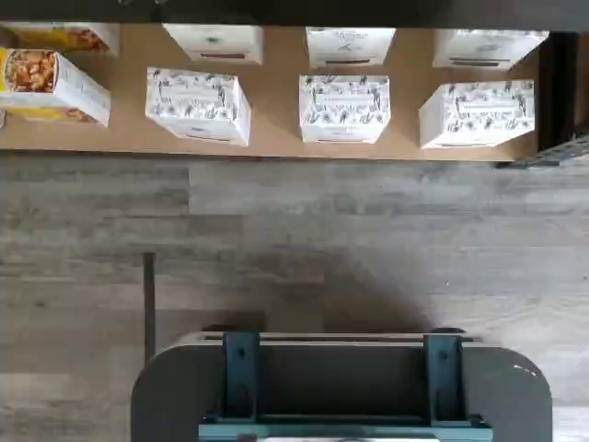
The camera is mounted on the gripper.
A string stretched from point (11, 69) to point (257, 302) would measure 52.9 cm.
Measured from the camera, point (127, 154) is 101.0 cm away.
In this image, the depth of point (257, 302) is roughly 100.5 cm.
Looking at point (379, 310) and point (11, 69), what sits nearer the lens is point (11, 69).
Point (517, 187) sits 99.0 cm from the camera.
From where the picture was taken, point (545, 168) is about 98.9 cm away.
In the real scene, point (127, 154) and point (545, 168) are separated by 74.8 cm, point to point.
A straight line from point (517, 187) to point (379, 310) would be 32.8 cm long.
